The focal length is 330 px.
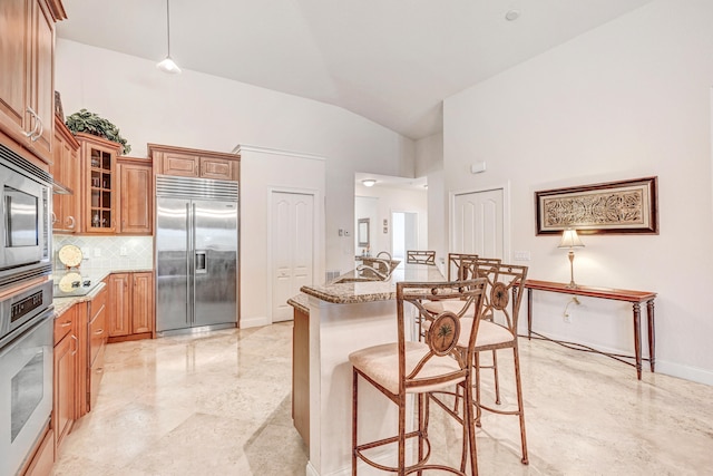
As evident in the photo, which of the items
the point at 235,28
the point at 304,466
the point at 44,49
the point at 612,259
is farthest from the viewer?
the point at 235,28

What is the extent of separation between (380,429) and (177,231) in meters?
3.73

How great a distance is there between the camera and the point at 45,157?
5.01 ft

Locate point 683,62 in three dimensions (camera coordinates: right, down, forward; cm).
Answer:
(299, -160, 306)

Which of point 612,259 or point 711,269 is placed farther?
point 612,259

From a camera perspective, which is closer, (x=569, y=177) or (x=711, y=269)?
(x=711, y=269)

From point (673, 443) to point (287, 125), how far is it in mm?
5941

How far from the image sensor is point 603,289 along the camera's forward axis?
3.47m

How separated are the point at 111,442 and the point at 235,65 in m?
4.86

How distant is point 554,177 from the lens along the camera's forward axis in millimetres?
4043

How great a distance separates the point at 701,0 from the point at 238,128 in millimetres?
5557

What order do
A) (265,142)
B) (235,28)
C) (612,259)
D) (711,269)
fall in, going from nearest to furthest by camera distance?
(711,269), (612,259), (235,28), (265,142)

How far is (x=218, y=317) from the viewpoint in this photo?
15.1 feet

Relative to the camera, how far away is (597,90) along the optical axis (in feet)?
11.9

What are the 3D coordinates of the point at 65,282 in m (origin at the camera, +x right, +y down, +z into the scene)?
(-2.27, 0.35, 2.61)

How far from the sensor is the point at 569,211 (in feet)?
12.7

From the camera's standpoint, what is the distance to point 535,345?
399 centimetres

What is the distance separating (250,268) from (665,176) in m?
4.89

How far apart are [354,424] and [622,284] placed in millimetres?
3413

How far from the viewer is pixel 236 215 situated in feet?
15.4

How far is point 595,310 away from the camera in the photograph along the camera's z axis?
12.2 ft

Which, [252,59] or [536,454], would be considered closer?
[536,454]

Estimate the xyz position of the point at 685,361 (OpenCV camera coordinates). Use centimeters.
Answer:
(301, 113, 306)
